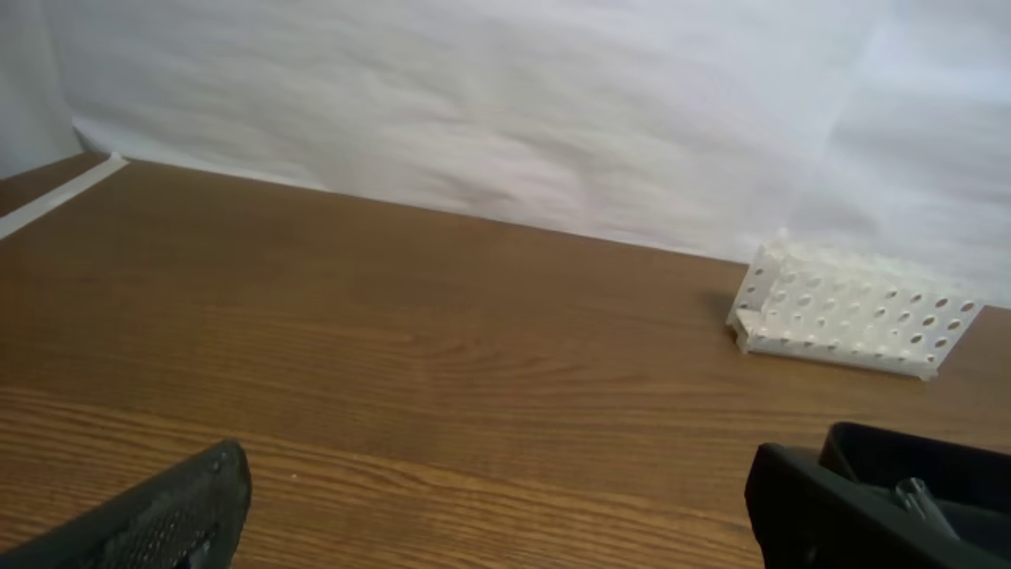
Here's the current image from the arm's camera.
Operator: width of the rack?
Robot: approximately 4.0 inches
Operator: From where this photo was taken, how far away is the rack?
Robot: approximately 17.4 inches
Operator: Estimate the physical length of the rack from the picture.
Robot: approximately 7.9 inches
